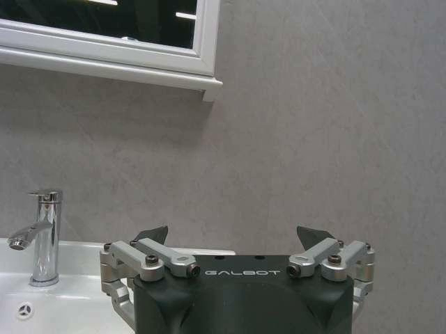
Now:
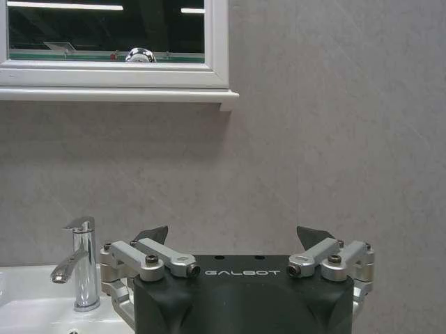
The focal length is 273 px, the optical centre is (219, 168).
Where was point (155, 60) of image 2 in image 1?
[143, 40]
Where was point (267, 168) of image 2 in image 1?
[244, 161]
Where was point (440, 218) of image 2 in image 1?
[400, 226]
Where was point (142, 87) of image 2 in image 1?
[128, 64]
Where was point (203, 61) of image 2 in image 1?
[191, 47]
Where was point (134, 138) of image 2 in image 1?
[113, 117]
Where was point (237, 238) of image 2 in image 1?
[208, 227]
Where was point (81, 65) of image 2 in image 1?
[67, 33]
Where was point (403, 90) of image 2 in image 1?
[375, 102]
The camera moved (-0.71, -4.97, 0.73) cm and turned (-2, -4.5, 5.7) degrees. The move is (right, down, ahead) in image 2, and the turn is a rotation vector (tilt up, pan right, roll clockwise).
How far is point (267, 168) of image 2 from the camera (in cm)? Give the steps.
Same point in image 1: (244, 161)
Lens distortion: small
Corrected for the turn = (244, 161) rotated by (2, 4.5, -5.7) degrees = (265, 148)
Parallax in y = 148 - 168 = -20 px
Pixels from centre = 148 - 168 = -20 px
Depth = (focal length · move down - pixels from centre · move ahead) / parallax = (273 · (-4.97) - (-20) · 0.73) / (-20) = (-1356.81 - (-14.6)) / (-20) = -1342.21 / (-20) = 67.1 cm
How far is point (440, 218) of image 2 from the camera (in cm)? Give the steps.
Same point in image 1: (400, 226)
Lens distortion: small
Corrected for the turn = (400, 226) rotated by (2, 4.5, -5.7) degrees = (436, 199)
Parallax in y = 199 - 218 = -19 px
Pixels from centre = 199 - 168 = 31 px
Depth = (focal length · move down - pixels from centre · move ahead) / parallax = (273 · (-4.97) - 31 · 0.73) / (-19) = (-1356.81 - 22.63) / (-19) = -1379.44 / (-19) = 72.6 cm
